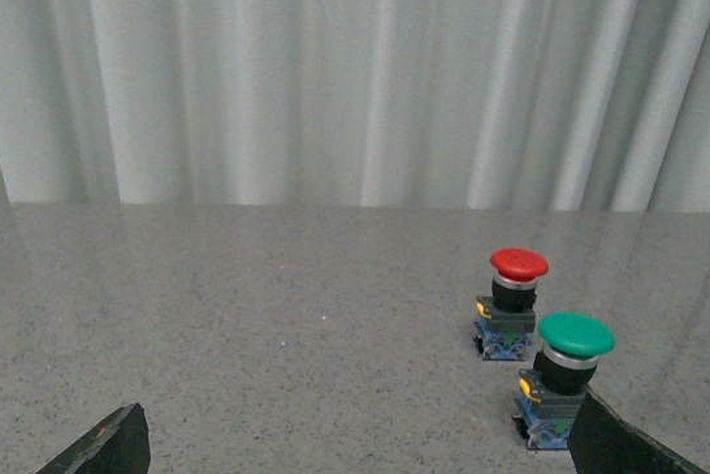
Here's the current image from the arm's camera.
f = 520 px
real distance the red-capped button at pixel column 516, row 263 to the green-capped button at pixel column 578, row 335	3.6 in
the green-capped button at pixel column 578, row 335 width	1.4 in
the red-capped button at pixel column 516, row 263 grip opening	1.4 in
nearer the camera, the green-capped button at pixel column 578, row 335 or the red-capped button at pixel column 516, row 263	the green-capped button
